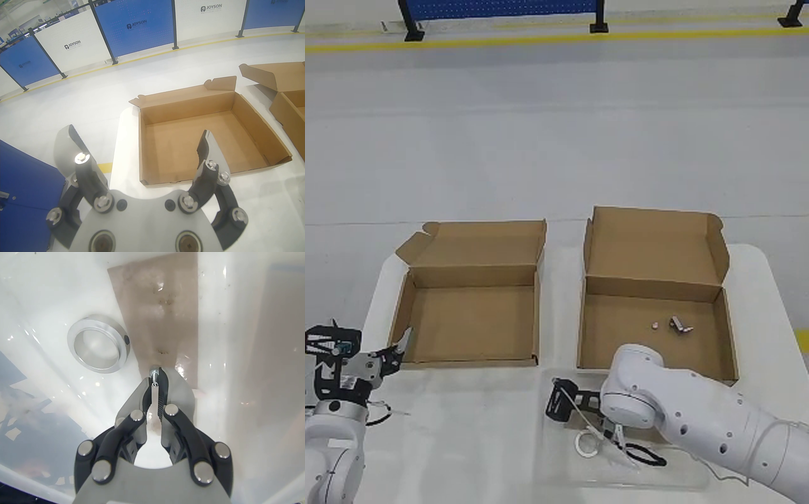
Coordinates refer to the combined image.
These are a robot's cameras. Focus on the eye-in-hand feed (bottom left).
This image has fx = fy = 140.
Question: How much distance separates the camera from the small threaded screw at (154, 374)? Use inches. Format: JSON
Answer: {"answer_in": 5.3}

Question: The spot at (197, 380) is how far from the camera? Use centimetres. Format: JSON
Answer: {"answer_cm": 15.2}

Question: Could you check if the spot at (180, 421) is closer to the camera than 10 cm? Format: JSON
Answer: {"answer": true}

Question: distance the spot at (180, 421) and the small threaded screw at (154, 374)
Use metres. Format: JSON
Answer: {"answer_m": 0.061}

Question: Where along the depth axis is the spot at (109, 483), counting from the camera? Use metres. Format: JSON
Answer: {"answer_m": 0.056}

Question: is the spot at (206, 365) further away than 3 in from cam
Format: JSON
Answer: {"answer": true}

